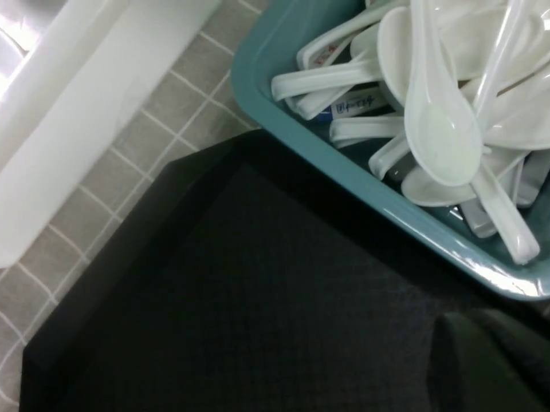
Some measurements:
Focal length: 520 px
| the spoons at pixel x=446, y=103 depth | 29.9 centimetres |
| pixel x=526, y=35 depth | 30.4 centimetres |
| pixel x=126, y=28 depth | 32.3 centimetres |
| pixel x=290, y=103 depth | 33.4 centimetres |
| pixel x=208, y=362 depth | 37.1 centimetres |
| pixel x=92, y=242 depth | 40.1 centimetres |
